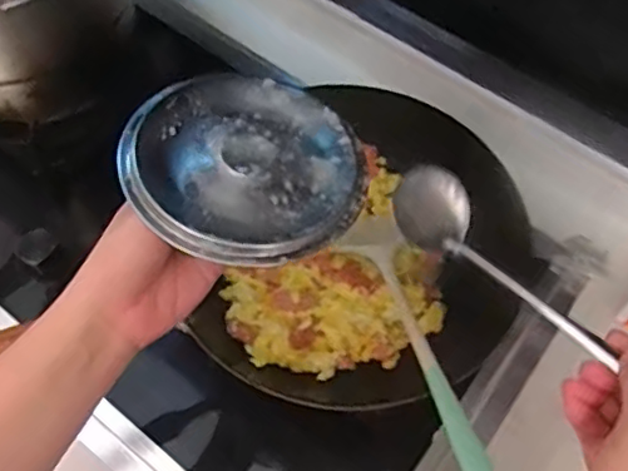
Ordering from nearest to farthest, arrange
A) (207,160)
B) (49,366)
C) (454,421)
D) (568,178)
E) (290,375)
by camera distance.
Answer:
(49,366), (207,160), (454,421), (290,375), (568,178)

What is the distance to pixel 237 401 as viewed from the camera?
82.0cm

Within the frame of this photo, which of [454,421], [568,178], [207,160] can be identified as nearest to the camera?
[207,160]

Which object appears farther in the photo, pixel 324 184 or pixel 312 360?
pixel 312 360

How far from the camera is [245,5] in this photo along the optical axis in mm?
936

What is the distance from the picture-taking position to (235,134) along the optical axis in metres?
0.449

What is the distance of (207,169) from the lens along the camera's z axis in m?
0.441

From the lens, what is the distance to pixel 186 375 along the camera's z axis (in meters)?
0.785

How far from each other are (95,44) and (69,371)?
401mm

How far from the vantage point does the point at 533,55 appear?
83.6 centimetres

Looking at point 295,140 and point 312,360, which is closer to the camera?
point 295,140

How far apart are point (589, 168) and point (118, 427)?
583 mm

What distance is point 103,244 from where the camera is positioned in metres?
0.423

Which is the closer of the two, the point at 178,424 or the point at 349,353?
the point at 349,353

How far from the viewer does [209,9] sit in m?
0.925

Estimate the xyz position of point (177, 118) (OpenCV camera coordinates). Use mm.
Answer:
(-88, -76, 454)

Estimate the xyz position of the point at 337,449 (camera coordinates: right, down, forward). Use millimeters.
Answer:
(28, 251, 832)

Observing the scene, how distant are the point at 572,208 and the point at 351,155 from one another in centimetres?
37.6

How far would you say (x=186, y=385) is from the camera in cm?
79.1

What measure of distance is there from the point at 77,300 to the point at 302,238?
0.452 ft

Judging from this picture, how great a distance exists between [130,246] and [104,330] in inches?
2.02

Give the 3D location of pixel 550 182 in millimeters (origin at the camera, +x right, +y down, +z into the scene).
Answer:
(248, -56, 746)

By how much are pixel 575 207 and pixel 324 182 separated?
0.396 meters
